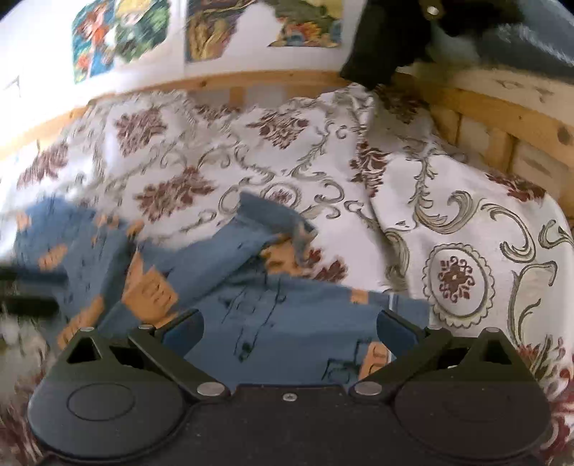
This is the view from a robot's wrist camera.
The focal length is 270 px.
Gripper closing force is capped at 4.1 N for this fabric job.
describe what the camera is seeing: A blue printed cloth item with orange patches lies on a wood-framed seat draped in a cream patterned cover, with colorful pictures behind and black gripper parts in front.
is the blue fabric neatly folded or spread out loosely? It's spread out loosely, with some bunched and twisted parts.
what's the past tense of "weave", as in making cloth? wove
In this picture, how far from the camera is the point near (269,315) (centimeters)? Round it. around 22 cm
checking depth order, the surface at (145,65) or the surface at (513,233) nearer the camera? the surface at (513,233)
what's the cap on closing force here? 4.1 N
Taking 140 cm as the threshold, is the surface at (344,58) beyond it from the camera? no
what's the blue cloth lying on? a cream patterned cover
